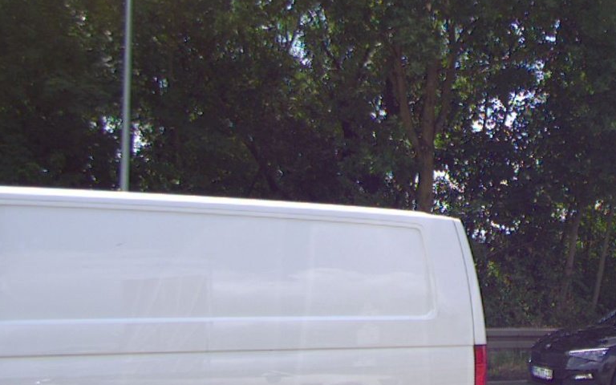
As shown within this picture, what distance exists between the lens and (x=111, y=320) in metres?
4.35

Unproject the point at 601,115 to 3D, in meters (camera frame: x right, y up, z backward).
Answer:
(5.02, 1.31, -13.09)

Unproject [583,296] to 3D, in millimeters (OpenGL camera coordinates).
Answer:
(6603, -2348, -18076)

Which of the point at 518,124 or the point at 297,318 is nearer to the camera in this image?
the point at 297,318

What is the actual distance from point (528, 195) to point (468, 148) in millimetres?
2804

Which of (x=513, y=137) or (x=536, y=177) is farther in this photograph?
(x=513, y=137)

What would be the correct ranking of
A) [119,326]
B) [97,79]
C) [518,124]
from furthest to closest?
[518,124], [97,79], [119,326]

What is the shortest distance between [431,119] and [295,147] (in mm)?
3931

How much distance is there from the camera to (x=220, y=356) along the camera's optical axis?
4.43m

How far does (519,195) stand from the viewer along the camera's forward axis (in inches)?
656

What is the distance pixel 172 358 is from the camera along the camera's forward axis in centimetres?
438

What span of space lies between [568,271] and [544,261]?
0.80 meters

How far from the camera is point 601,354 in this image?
369 inches

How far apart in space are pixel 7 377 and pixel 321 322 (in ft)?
5.27

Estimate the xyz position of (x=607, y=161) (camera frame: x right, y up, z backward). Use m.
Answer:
(5.61, 0.61, -14.30)

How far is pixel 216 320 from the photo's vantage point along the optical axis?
4.46 m

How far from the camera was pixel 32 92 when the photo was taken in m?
15.7

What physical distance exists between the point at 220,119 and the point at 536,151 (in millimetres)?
6623

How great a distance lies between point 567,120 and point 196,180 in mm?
7559

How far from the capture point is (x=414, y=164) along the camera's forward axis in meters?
15.8

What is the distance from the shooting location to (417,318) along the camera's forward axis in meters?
4.75

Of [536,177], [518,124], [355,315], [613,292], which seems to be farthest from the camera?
[518,124]

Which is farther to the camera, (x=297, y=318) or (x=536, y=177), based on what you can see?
(x=536, y=177)
